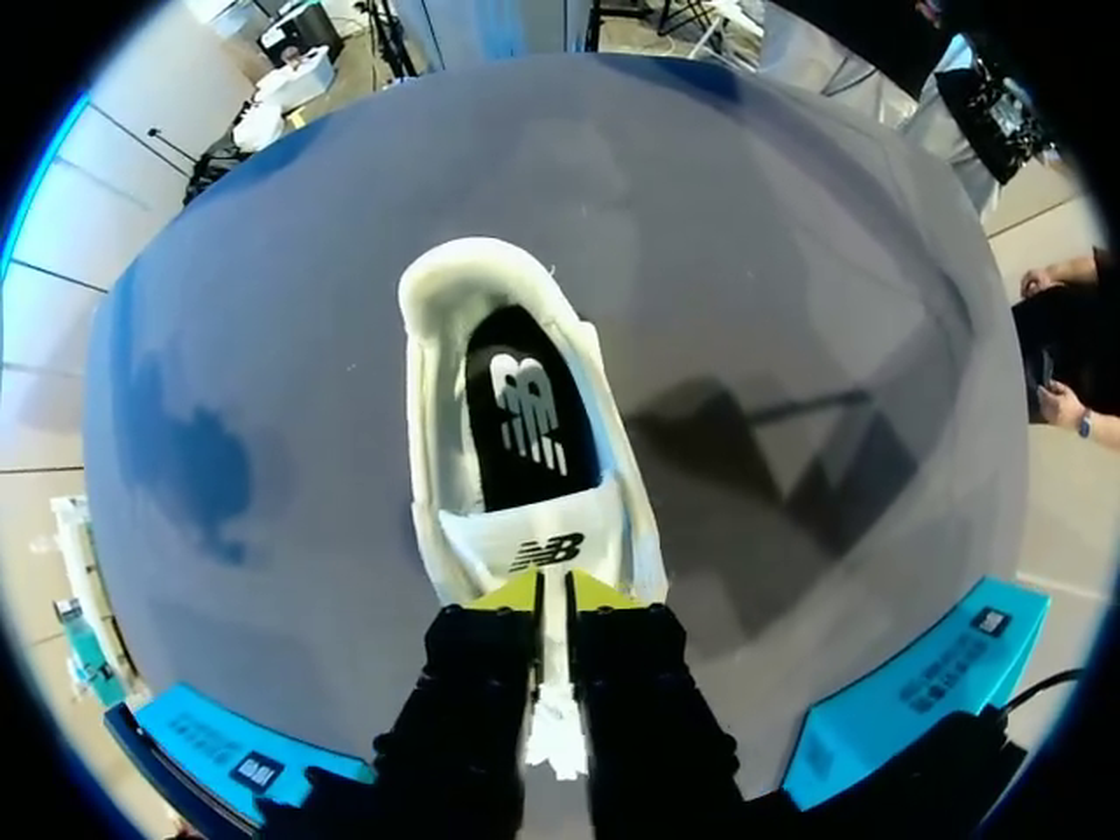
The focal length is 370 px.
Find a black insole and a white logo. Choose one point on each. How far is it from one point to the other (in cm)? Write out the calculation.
Black insole: at (531, 427), depth: about 17.2 cm
White logo: at (522, 389), depth: about 17.2 cm
Difference across the image: about 1.8 cm
Depth difference = 17.2 - 17.2 = 0.0 cm
Total distance = sqrt(difference across the image^2 + depth difference^2) = sqrt(1.8^2 + 0.0^2) = 1.8 cm
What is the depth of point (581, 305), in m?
0.212
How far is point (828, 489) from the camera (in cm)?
20.6
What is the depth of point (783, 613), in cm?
20.3
